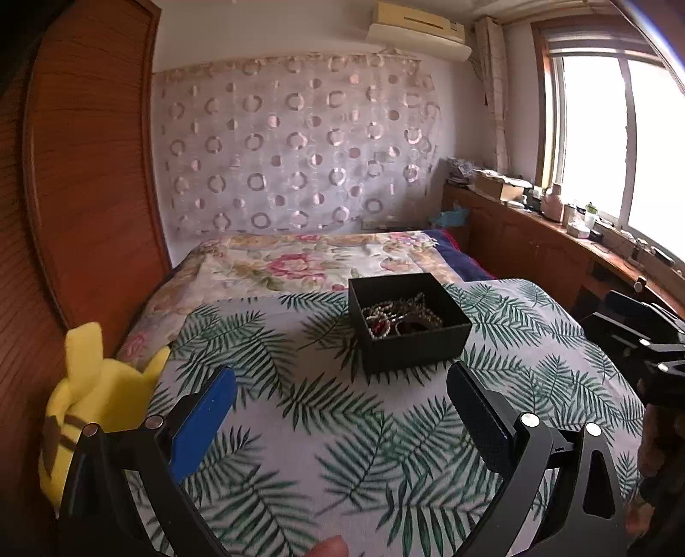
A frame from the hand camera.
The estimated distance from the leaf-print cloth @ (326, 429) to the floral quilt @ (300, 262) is 1.03 m.
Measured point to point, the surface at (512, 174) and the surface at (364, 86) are 1.40 m apart.
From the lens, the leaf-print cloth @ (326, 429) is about 0.23 m away.
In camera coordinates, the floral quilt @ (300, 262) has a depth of 1.21 m.
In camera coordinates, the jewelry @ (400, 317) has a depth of 0.34 m.
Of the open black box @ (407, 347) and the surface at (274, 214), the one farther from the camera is the surface at (274, 214).
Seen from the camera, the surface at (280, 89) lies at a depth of 1.51 m.
